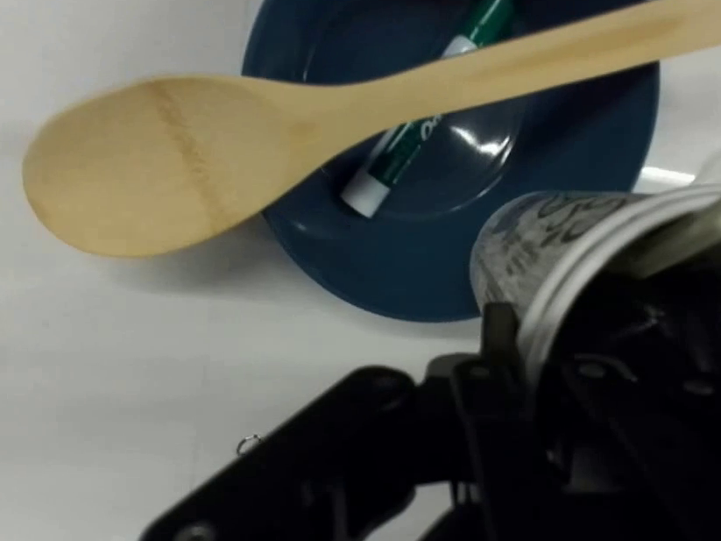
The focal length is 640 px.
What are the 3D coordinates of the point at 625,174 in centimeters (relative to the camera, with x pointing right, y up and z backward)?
(12.2, 4.4, -28.9)

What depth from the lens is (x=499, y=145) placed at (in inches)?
12.96

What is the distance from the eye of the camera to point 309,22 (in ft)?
0.899

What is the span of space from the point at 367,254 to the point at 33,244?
152 millimetres

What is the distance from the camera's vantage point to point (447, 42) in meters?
0.303

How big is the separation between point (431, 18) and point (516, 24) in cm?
4.1

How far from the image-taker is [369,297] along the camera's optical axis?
284 mm

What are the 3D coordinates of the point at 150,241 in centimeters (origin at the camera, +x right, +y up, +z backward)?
(-7.7, 1.1, -24.1)

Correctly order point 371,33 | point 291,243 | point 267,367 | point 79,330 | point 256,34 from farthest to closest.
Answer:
point 267,367, point 79,330, point 371,33, point 291,243, point 256,34

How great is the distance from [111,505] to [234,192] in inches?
8.75

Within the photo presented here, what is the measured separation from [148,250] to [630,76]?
0.710 feet

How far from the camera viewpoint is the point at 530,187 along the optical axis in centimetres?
32.5

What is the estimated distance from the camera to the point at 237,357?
34.6 centimetres

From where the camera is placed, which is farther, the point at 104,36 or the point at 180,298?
the point at 180,298

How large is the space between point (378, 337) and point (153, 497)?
0.155 meters

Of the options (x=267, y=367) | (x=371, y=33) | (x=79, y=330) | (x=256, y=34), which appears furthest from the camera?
(x=267, y=367)

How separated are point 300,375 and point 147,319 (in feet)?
0.280

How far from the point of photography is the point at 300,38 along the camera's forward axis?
0.906 feet

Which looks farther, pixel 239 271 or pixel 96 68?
pixel 239 271

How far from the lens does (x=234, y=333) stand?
0.340 metres

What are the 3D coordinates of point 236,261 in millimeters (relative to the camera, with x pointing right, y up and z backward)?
(-62, 4, -326)

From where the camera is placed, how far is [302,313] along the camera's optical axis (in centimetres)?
34.3

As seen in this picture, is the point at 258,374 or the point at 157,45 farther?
the point at 258,374
